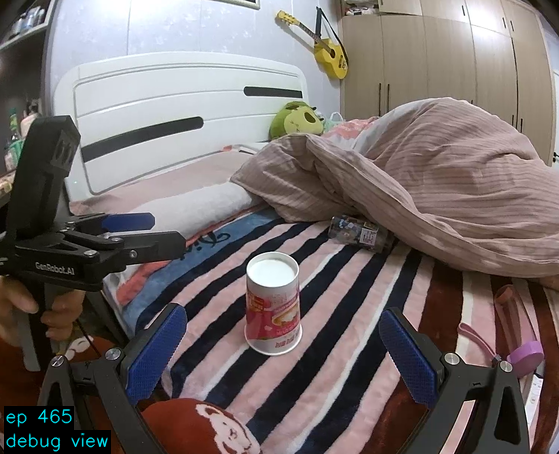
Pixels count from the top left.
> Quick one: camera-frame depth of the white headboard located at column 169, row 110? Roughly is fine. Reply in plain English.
Approximately 0.75 m.
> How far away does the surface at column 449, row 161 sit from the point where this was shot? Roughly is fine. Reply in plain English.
Close to 0.39 m.
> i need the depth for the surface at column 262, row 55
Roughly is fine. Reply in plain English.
Roughly 1.15 m from the viewpoint.
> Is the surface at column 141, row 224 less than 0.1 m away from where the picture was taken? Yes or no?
no
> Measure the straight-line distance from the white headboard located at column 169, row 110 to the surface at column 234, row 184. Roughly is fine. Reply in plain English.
The distance is about 0.49 m.
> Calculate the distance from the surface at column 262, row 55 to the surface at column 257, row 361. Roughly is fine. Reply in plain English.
Close to 1.54 m.
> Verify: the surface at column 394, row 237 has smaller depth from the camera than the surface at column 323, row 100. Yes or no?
yes
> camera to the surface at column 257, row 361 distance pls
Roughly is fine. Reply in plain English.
Roughly 0.26 m.
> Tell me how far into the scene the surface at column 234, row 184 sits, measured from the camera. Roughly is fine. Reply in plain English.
Its depth is about 0.63 m.
